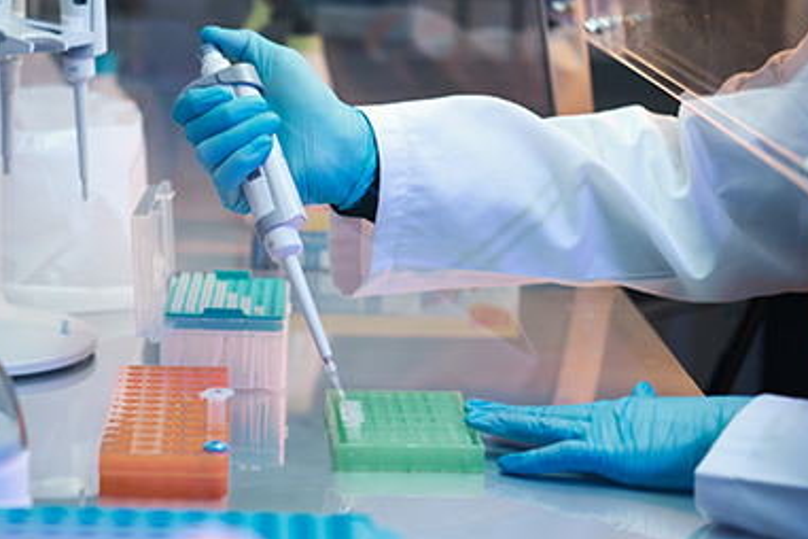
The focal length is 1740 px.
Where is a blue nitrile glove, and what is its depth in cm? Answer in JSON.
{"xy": [611, 436], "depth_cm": 100.9}
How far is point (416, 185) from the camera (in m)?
1.21
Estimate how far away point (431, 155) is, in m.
1.21
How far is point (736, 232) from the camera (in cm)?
121.9
